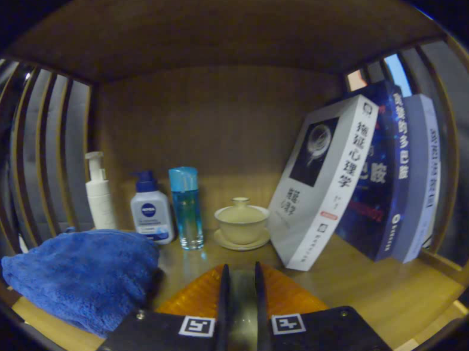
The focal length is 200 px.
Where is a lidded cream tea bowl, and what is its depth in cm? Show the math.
Position in the image: (242, 224)
Edges: (217, 223), (267, 223)
Size in the image = 267 - 217 = 50 px
Real size: about 6.7 cm
Distance from the camera = focal length * real size / size in the image = 200 * 6.7 / 50 = 26.8 cm
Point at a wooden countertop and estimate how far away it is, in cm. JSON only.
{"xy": [381, 296], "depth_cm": 13.3}
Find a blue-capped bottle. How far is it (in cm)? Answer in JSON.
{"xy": [150, 209], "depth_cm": 27.4}
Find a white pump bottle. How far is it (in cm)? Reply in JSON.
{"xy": [99, 191], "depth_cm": 25.6}
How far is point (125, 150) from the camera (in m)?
0.320
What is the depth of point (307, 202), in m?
0.221
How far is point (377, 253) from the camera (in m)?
0.200
